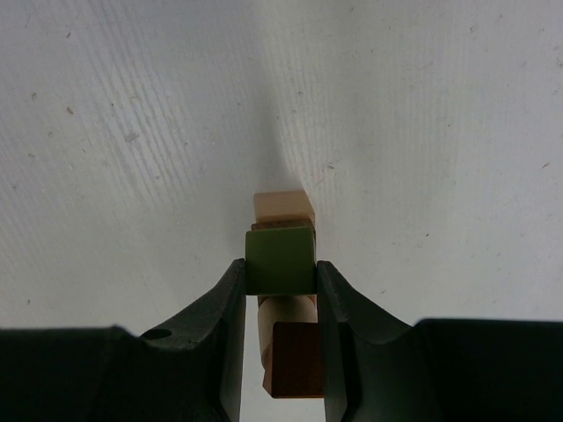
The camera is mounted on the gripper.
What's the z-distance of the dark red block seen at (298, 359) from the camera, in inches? 5.2 in
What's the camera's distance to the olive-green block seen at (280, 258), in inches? 5.6 in
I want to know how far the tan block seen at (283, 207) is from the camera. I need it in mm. 182 mm
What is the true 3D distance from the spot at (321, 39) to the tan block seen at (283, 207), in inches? 3.3 in
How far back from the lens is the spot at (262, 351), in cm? 14.1 cm
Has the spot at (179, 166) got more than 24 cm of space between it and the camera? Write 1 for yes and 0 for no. 0
